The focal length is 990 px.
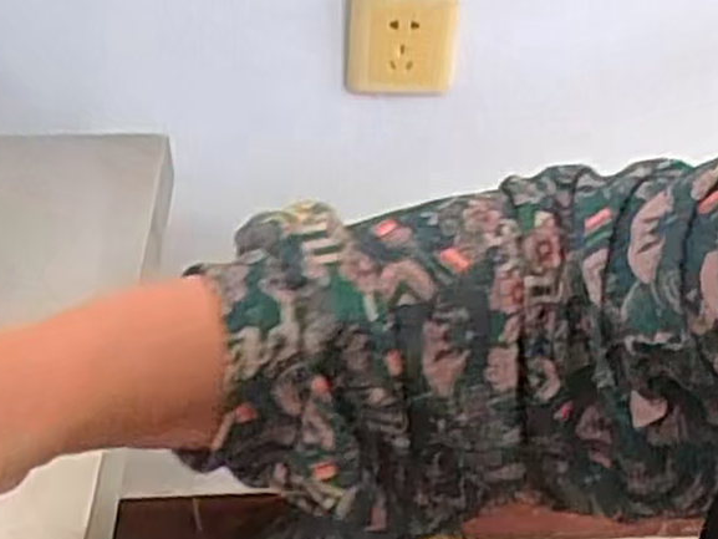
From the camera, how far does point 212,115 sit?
0.87 meters

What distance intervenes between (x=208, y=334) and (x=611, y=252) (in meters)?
0.14

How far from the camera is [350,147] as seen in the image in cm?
90.9

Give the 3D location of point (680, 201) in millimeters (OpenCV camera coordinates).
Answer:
(104, -22, 316)

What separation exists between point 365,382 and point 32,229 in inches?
9.09

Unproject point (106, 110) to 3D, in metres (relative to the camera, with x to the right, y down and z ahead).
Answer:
(-0.215, -0.135, 0.867)

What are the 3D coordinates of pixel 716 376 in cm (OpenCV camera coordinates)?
(11.3, 3.4, 30.6)

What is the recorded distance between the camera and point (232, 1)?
0.73 meters

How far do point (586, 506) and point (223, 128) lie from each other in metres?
0.56

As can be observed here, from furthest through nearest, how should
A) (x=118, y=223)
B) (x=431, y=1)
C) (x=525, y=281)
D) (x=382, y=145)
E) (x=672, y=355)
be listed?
(x=382, y=145)
(x=431, y=1)
(x=118, y=223)
(x=525, y=281)
(x=672, y=355)

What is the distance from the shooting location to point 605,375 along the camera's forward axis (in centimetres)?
33.4

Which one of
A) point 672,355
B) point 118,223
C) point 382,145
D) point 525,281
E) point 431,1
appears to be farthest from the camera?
point 382,145

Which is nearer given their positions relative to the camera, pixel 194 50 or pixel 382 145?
pixel 194 50

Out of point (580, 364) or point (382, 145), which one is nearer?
point (580, 364)

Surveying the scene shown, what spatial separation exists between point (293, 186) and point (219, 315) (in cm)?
64.3

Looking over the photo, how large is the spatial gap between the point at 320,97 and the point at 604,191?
51.8 cm

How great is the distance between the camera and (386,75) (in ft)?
2.68

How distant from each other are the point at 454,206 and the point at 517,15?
0.43 metres

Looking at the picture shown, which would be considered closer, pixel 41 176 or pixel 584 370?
pixel 584 370

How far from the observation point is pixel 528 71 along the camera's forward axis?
825mm

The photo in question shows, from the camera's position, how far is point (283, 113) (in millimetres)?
858

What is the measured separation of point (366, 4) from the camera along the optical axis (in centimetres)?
75.9

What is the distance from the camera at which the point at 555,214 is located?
36.2cm
